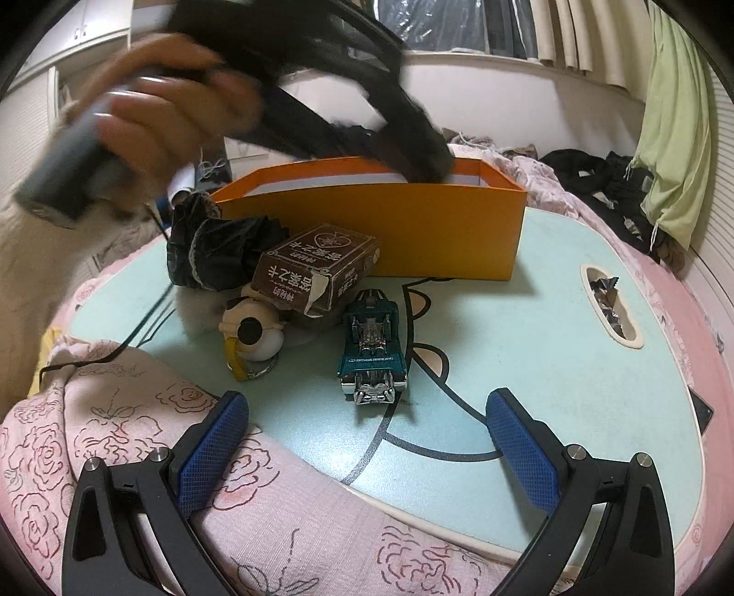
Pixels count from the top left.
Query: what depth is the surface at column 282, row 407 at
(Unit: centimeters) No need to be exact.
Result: 12 centimeters.
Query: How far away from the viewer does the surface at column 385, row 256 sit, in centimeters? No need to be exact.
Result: 19 centimeters.
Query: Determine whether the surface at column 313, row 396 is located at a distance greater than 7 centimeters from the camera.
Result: Yes.
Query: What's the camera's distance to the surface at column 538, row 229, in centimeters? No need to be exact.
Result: 26 centimeters.
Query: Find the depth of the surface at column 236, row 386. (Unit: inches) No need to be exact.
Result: 5 inches.
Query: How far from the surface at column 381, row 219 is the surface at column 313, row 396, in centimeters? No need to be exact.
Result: 11 centimeters.
